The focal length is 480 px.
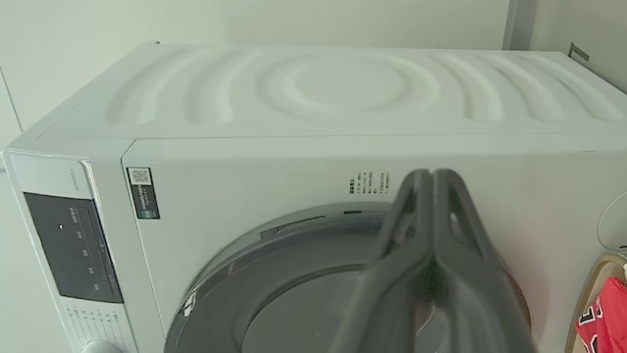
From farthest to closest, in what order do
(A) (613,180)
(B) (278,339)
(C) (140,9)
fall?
(C) (140,9), (B) (278,339), (A) (613,180)

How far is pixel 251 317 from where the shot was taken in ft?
2.14

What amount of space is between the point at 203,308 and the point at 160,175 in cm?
16.9

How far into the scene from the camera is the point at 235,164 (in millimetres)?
567

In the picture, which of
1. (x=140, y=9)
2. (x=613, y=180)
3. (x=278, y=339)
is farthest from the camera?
(x=140, y=9)

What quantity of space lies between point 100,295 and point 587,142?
0.63m

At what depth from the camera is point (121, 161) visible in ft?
1.89

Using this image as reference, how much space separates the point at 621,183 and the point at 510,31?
2.050ft

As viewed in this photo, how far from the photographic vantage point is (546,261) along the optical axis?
1.877 ft

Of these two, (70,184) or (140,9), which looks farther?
(140,9)

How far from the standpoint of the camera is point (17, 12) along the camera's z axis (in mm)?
1134

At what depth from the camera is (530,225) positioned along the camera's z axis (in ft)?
1.81

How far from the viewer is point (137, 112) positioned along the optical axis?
682 millimetres

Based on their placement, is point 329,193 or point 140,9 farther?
point 140,9

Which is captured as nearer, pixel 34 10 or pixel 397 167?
pixel 397 167

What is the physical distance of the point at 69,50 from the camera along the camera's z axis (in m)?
1.17

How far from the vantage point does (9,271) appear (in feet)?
4.48

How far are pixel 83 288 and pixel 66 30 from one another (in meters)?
0.70

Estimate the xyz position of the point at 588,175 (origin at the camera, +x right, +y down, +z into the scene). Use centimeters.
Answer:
(31.8, -0.2, 51.7)

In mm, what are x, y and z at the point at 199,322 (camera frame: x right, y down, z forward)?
(-136, 178, 629)

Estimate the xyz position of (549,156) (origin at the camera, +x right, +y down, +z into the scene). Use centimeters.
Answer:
(26.7, -2.3, 51.2)

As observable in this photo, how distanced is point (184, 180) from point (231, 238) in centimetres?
8.6

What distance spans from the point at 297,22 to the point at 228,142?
1.914ft
